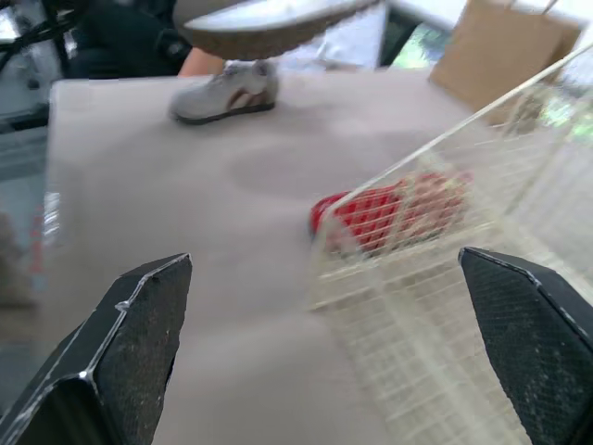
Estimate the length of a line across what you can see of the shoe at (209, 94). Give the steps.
True size ≈ 14.7 cm
Endpoints: (171, 103), (278, 80)
Apparent size = sqrt((278 - 171)^2 + (103 - 80)^2) = 109 px
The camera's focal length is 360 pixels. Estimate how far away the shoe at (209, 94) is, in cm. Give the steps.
Depth = focal length * true size / apparent size = 360 * 14.7 / 109 = 48.6 cm
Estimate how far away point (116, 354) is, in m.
0.062
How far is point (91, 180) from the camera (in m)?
0.391
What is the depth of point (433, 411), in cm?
25.4
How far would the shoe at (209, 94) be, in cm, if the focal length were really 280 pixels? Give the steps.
Depth = focal length * true size / apparent size = 280 * 14.7 / 109 = 37.8 cm
